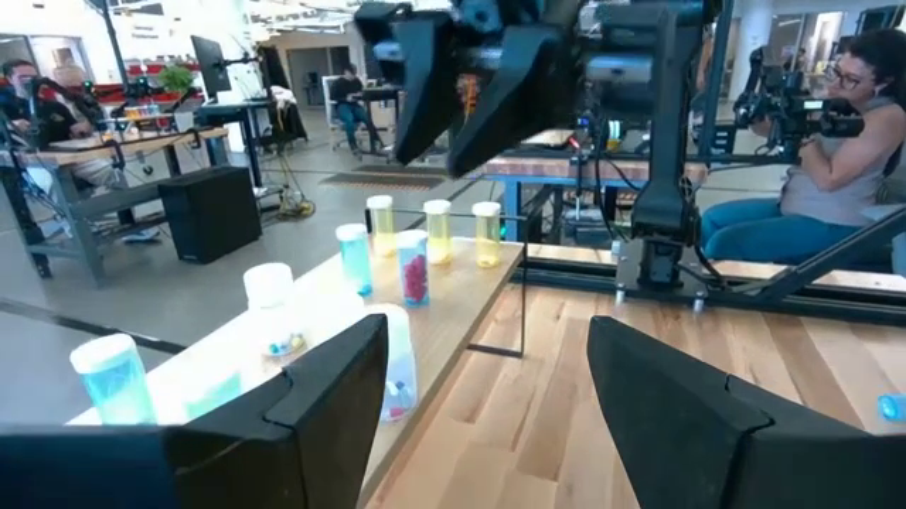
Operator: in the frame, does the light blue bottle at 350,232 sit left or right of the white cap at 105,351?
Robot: Right
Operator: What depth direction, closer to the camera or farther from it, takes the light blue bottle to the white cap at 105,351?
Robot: Closer
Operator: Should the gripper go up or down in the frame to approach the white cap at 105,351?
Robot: Down
